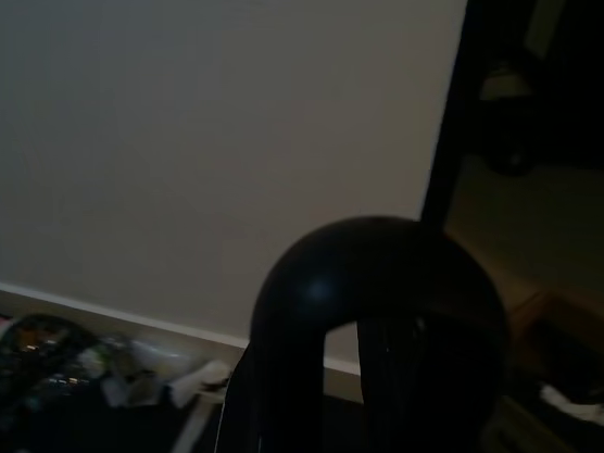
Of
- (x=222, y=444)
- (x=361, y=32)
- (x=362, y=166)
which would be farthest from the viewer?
(x=362, y=166)

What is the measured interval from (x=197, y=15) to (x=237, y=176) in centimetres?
18.5

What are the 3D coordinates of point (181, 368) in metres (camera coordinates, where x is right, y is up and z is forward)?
(-0.200, -0.236, 0.734)

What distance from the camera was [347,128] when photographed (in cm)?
47.2

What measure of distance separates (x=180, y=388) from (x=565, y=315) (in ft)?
2.170

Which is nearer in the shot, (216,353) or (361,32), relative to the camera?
(361,32)

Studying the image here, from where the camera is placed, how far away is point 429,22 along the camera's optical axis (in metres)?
0.394

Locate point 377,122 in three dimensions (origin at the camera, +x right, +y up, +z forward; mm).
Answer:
(78, 108, 460)

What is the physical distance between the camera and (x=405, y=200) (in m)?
0.505

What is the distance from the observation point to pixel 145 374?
2.386 ft

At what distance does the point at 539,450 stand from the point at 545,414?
0.058 m

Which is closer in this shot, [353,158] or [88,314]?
[353,158]

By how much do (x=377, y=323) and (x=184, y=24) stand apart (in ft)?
1.466

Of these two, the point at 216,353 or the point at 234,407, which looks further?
the point at 216,353

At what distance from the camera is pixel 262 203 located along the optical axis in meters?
0.554

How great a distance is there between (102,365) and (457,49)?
696 millimetres

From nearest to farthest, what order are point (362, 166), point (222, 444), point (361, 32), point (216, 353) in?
point (222, 444) → point (361, 32) → point (362, 166) → point (216, 353)

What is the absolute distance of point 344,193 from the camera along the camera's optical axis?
0.519 meters

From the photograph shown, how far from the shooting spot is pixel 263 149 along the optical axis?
510mm

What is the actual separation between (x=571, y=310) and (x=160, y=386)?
0.707m

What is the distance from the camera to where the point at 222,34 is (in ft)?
1.450

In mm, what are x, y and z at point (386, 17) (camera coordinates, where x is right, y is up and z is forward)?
(76, 190, 400)

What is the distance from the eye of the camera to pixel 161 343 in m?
0.758
